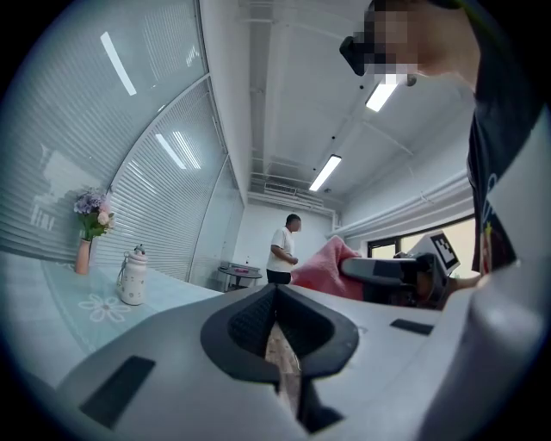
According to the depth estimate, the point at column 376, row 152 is 218 centimetres from the camera.
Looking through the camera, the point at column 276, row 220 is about 408 centimetres away.
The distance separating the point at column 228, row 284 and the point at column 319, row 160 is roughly 410 centimetres.
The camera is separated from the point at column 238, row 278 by 217 centimetres.
